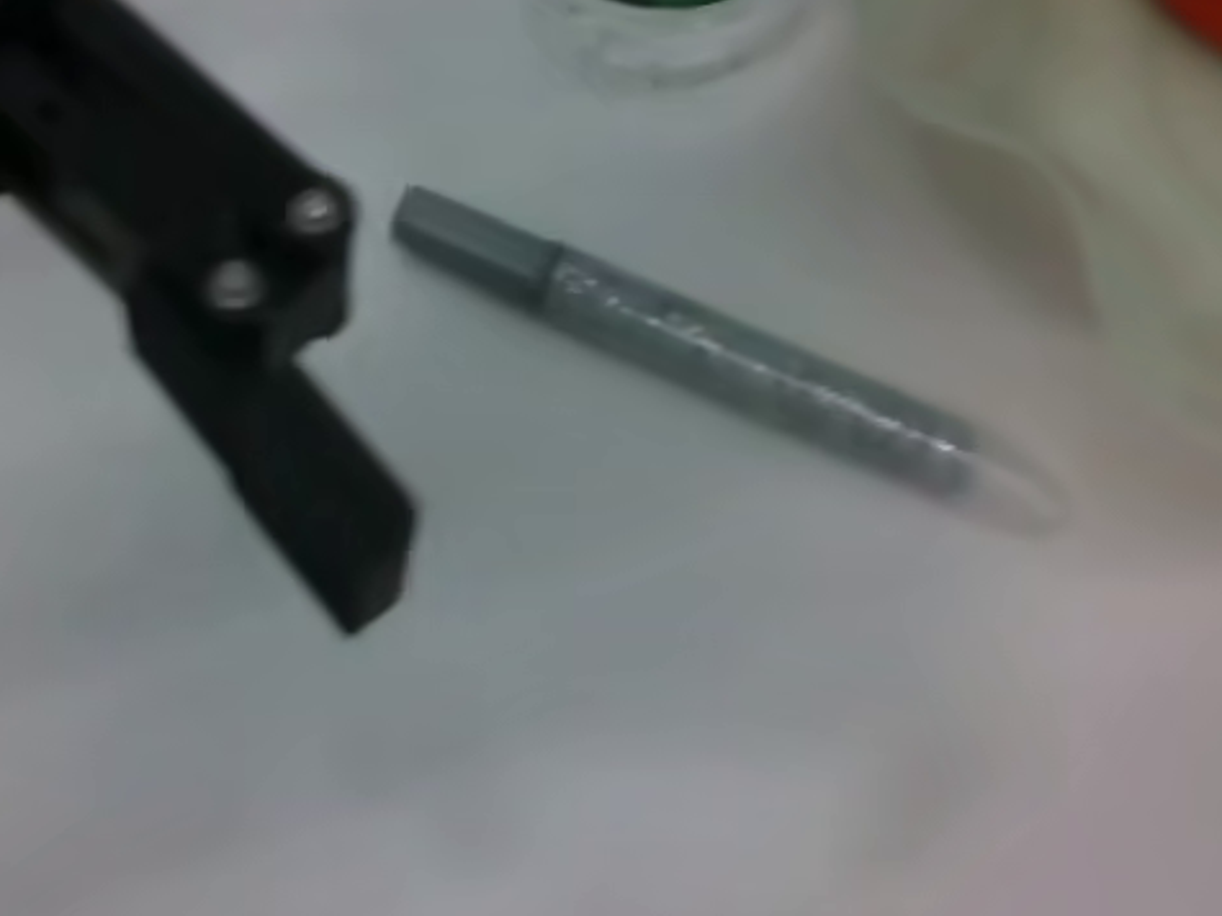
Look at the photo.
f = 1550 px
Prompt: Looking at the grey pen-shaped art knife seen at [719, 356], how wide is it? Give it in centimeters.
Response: 1.5 centimeters.

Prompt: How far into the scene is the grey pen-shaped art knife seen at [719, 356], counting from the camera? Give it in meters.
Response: 0.276 meters.

